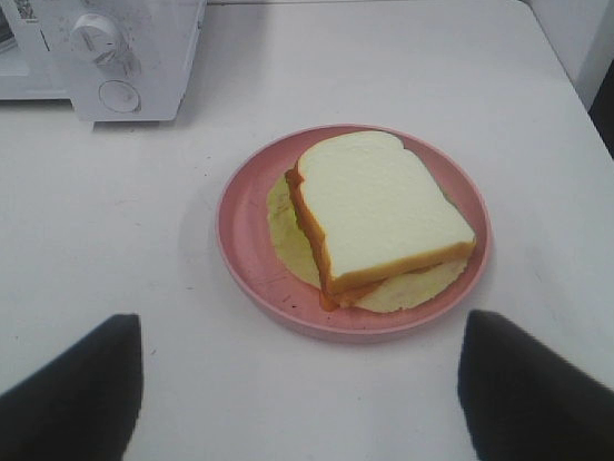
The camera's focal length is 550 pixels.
line length the sandwich at 379,213 to the spot at 343,298 (mm): 68
the plate at 240,231 depth (from camera) (mm): 451
the sandwich at 379,213 range from camera (mm): 402
3D distance between the plate at 240,231 and the spot at 568,41 (mm): 407
distance camera to the spot at 568,41 (mm): 585
the spot at 189,415 / the spot at 233,243 distance (mm): 134
distance from the spot at 26,22 to the spot at 433,106 (mm): 374
the spot at 343,298 depth (from camera) (mm): 386
